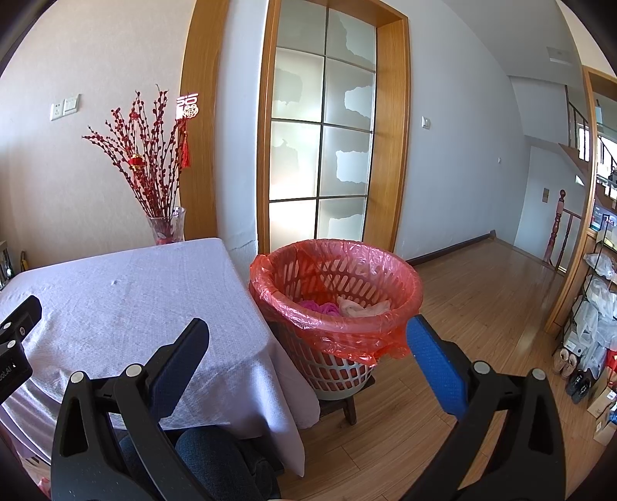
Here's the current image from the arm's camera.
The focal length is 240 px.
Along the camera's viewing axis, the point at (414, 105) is 132.8cm out.
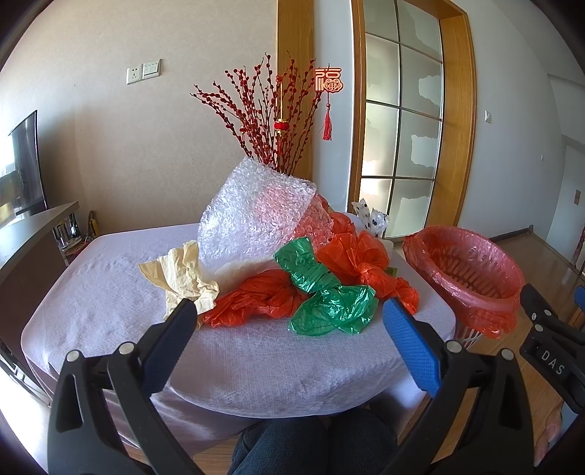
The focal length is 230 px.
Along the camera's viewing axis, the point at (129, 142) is 74.7cm out.
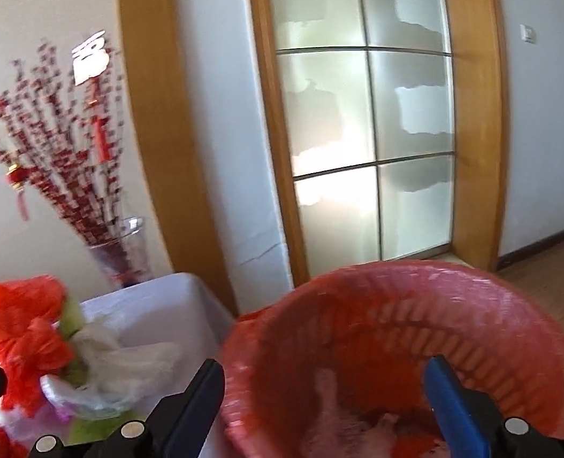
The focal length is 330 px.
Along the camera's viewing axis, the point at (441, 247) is 162.6cm out.
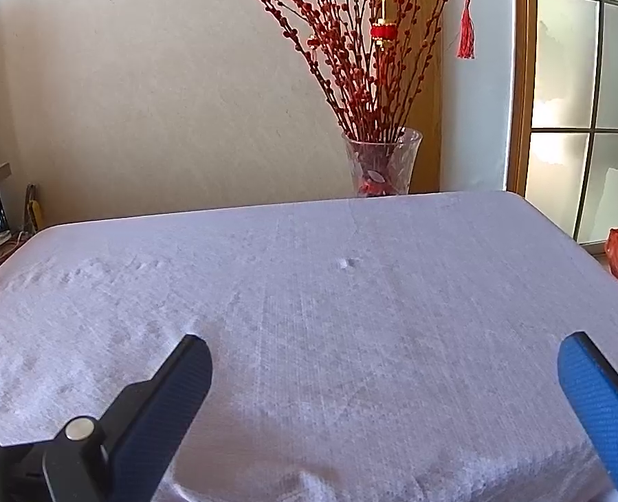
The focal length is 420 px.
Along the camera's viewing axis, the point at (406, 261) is 38.7cm out.
